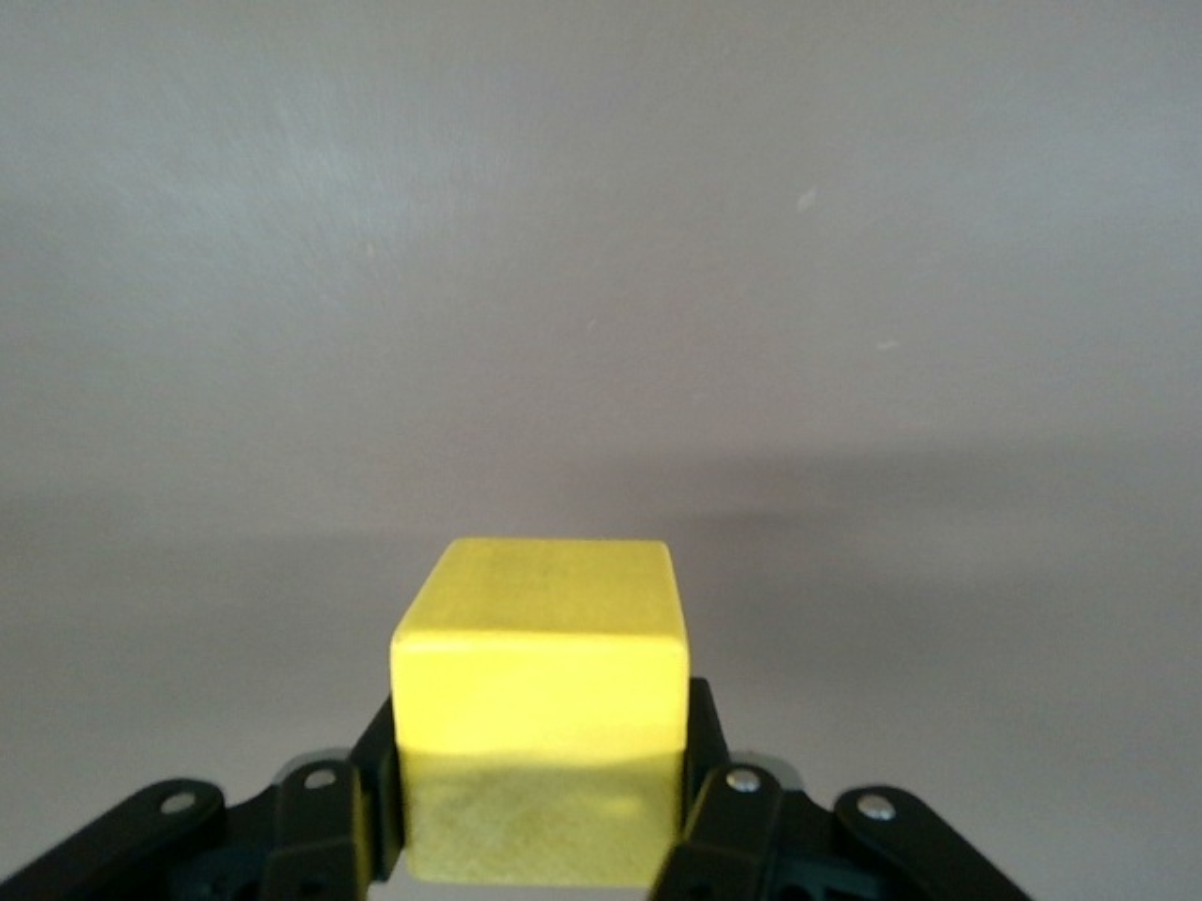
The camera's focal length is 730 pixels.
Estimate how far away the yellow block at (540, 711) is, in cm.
12.0
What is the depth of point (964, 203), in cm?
28.5
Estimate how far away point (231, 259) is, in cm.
28.1
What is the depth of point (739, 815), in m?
0.105
